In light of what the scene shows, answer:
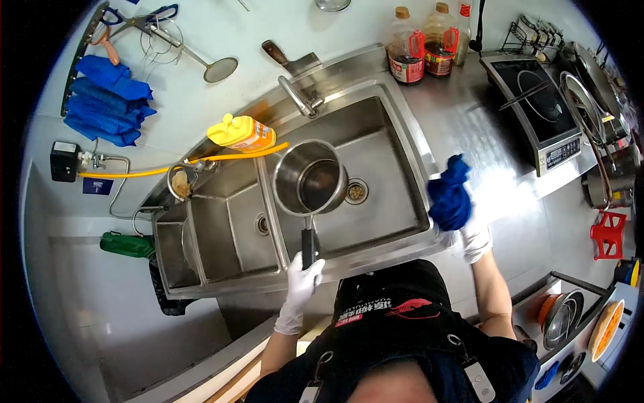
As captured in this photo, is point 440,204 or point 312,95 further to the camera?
point 312,95

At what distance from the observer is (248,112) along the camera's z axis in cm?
61.6

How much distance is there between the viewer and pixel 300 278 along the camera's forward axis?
16.04 inches

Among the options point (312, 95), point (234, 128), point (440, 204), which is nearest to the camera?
point (440, 204)

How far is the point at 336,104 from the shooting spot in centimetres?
64.8

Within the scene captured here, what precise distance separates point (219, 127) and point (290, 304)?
0.48 meters

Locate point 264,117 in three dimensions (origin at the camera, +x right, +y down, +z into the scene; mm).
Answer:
(-253, -338, 655)

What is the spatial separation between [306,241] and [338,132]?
0.54 m

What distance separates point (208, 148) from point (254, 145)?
297 mm

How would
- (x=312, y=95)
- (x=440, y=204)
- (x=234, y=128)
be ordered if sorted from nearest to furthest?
(x=440, y=204), (x=234, y=128), (x=312, y=95)

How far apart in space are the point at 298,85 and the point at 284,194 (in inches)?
13.80

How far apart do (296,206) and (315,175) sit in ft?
0.33

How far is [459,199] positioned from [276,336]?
46.4 centimetres

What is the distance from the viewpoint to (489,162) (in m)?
0.49

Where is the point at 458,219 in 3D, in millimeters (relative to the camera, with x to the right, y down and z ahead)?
(243, 14, 354)

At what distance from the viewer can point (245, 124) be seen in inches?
19.89

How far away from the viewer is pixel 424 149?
53.8 centimetres

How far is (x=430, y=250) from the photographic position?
0.52 m

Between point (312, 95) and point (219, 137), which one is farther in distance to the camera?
point (312, 95)

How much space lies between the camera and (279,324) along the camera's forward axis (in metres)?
0.38

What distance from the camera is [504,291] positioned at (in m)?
0.29

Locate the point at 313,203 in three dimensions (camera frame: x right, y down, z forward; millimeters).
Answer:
(-59, -25, 568)
